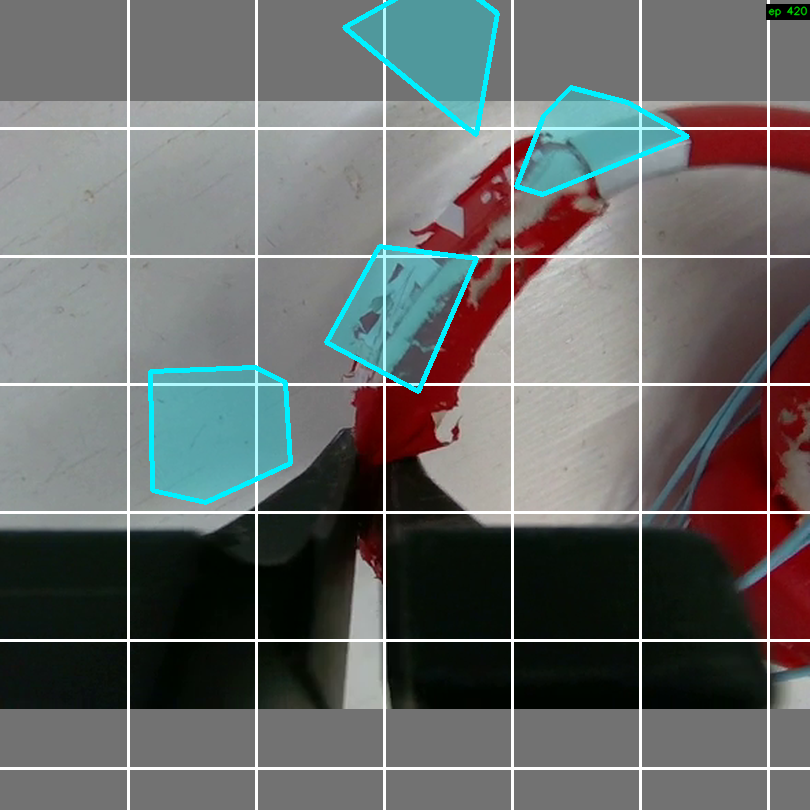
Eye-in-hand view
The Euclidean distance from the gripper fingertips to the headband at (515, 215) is 3 inches.
